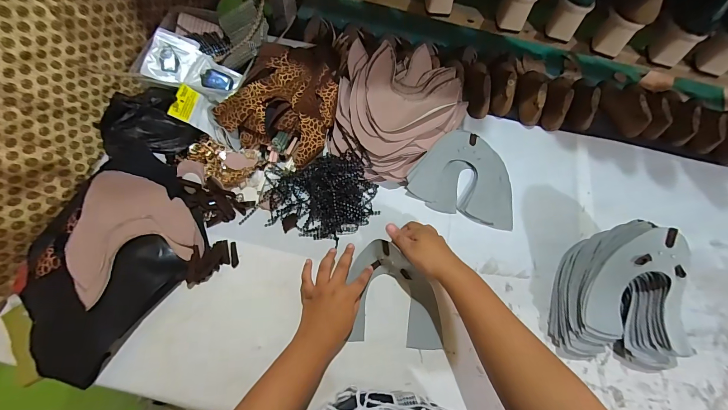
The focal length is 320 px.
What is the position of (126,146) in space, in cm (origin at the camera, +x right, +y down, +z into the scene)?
(-37.3, -9.1, 49.6)

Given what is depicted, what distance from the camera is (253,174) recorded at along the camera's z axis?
0.544 metres

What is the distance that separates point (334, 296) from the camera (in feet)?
1.417

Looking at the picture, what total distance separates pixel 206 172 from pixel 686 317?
79.5cm

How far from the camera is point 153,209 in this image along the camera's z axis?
50.1 cm

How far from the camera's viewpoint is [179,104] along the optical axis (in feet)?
1.657

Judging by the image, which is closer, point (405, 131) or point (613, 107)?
point (405, 131)

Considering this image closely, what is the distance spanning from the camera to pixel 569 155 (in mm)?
608

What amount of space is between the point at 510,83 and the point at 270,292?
0.571 meters

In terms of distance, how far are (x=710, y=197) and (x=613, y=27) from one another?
0.368 meters

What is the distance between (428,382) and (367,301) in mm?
136

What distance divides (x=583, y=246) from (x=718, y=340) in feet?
0.819

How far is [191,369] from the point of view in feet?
1.389

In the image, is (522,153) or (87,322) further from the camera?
(522,153)

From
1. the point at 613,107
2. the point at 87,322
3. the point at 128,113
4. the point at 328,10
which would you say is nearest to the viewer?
the point at 87,322

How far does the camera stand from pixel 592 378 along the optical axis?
44.8 cm

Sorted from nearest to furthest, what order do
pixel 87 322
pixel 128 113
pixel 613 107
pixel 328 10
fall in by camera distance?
pixel 87 322 → pixel 128 113 → pixel 613 107 → pixel 328 10

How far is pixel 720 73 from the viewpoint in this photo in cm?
55.7

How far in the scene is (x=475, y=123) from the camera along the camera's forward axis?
62.6 centimetres

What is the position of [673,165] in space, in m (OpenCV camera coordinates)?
(0.602, -0.076, 0.612)

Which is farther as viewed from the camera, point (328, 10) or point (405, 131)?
point (328, 10)

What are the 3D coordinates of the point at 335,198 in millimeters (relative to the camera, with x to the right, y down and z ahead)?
(-46, -10, 511)

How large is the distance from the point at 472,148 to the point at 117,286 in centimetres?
61.0
